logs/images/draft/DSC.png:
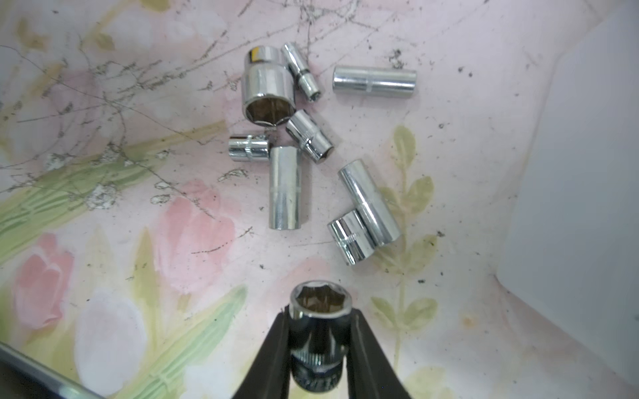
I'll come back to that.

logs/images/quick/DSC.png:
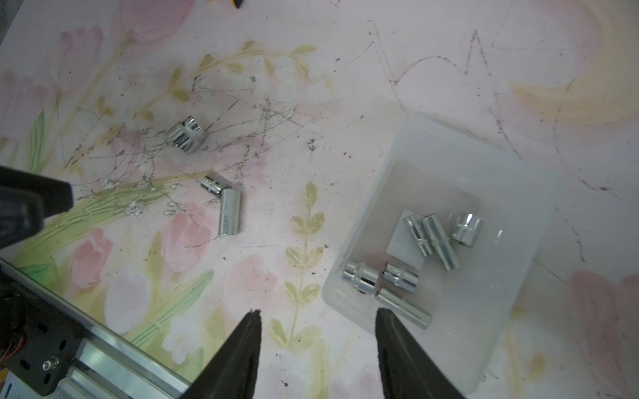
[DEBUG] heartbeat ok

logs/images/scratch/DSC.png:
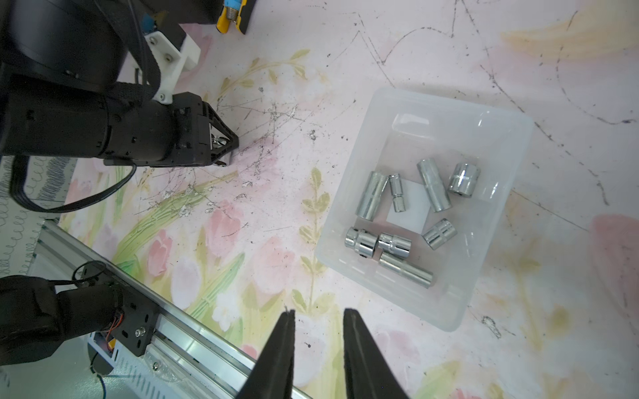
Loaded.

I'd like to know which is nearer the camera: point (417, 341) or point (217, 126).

The closer one is point (417, 341).

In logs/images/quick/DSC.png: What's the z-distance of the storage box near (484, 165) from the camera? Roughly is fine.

22 centimetres from the camera.

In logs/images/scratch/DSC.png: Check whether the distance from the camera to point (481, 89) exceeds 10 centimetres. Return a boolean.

True

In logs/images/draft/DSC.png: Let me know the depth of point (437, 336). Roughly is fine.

13 centimetres from the camera.

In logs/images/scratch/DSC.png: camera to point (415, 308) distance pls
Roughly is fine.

About 22 centimetres from the camera.

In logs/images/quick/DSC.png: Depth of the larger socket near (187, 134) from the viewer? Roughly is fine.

25 centimetres, roughly.

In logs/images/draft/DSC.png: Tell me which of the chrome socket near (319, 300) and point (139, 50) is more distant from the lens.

Farther: point (139, 50)

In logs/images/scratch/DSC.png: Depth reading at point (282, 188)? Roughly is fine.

29 centimetres.

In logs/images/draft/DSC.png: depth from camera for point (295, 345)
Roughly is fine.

Roughly 8 centimetres.

